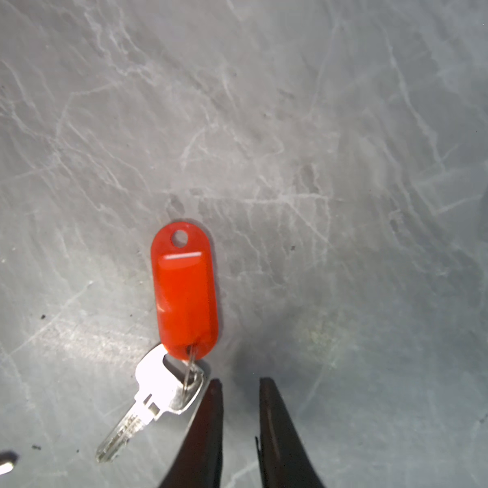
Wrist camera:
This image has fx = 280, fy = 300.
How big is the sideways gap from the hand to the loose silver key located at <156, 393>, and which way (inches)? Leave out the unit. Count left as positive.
1.2

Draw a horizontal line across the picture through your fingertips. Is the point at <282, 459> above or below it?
below

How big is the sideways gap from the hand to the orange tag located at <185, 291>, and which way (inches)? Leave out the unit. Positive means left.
0.7

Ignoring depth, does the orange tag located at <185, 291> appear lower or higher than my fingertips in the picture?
higher

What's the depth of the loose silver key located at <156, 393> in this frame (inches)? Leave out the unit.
4.2

